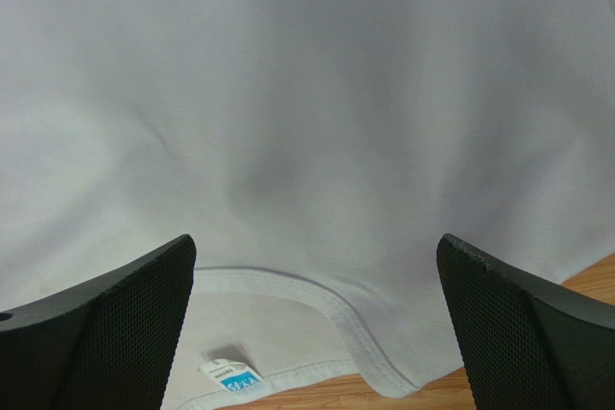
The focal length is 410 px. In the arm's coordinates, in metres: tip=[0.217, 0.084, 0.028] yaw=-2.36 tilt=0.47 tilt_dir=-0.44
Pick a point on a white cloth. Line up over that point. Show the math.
White cloth: at (315, 116)
Spot straight below the gripper: (327, 214)
Gap right in the image ≈ -0.004 m
Gap up in the image ≈ 0.041 m
Image right, in the arm's axes = (cos(yaw), sin(yaw)) = (cos(-2.36), sin(-2.36)) = (-0.710, -0.704)
Image up, in the arm's axes = (-sin(yaw), cos(yaw)) = (0.704, -0.710)
Move = gap right × image right + gap up × image up = -0.004 × (-0.710, -0.704) + 0.041 × (0.704, -0.710) = (0.032, -0.026) m
Target = tip + move = (0.217, 0.084) + (0.032, -0.026) = (0.249, 0.058) m
Length of the move = √(0.032² + (-0.026)²) = 0.041 m
Lined up already (within 0.02 m)? 0.041 ≥ 0.02, so no
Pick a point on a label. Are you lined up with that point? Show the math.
Label: at (228, 372)
Spot straight below the gripper: (327, 214)
Gap right in the image ≈ -0.055 m
Gap up in the image ≈ -0.106 m
Image right, in the arm's axes = (cos(yaw), sin(yaw)) = (cos(-2.36), sin(-2.36)) = (-0.710, -0.704)
Image up, in the arm's axes = (-sin(yaw), cos(yaw)) = (0.704, -0.710)
Move = gap right × image right + gap up × image up = -0.055 × (-0.710, -0.704) + (-0.106) × (0.704, -0.710) = (-0.036, 0.114) m
Target = tip + move = (0.217, 0.084) + (-0.036, 0.114) = (0.181, 0.198) m
Length of the move = √((-0.036)² + 0.114²) = 0.120 m
Lined up (within 0.02 m)? 0.120 ≥ 0.02, so no
